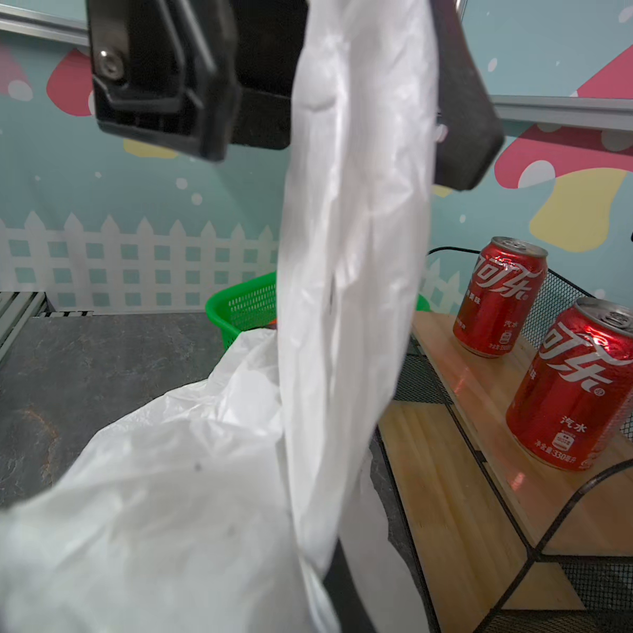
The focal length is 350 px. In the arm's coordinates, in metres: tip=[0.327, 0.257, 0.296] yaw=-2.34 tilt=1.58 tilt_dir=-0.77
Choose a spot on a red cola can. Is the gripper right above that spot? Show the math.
Red cola can: at (595, 367)
Where the gripper would land: below the picture
Offset right in the picture: about 0.205 m
Offset up in the picture: about 0.128 m
Picture right, in the arm's axes = (cos(yaw), sin(yaw)) = (cos(-2.34), sin(-2.34)) = (-0.696, -0.718)
Picture up, in the arm's axes = (-sin(yaw), cos(yaw)) = (0.718, -0.696)
Move = offset right * picture right + offset up * picture up = 0.205 * (-0.696, -0.718) + 0.128 * (0.718, -0.696) = (-0.051, -0.236) m
Goal = tip + move = (0.327, 0.257) + (-0.051, -0.236) = (0.276, 0.021) m
Length of the move = sqrt((-0.051)^2 + (-0.236)^2) = 0.241 m
Lined up (within 0.02 m)? 0.241 >= 0.02, so no
